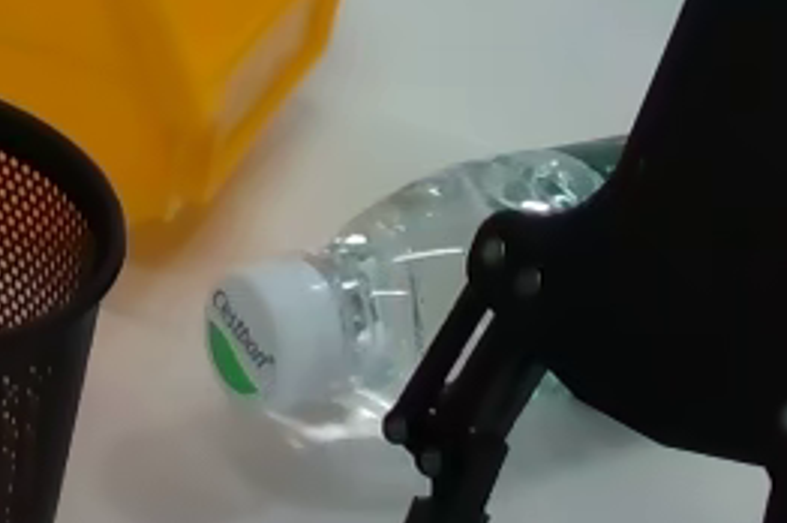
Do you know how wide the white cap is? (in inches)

About 1.1 inches

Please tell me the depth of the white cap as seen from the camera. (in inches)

About 15.0 inches

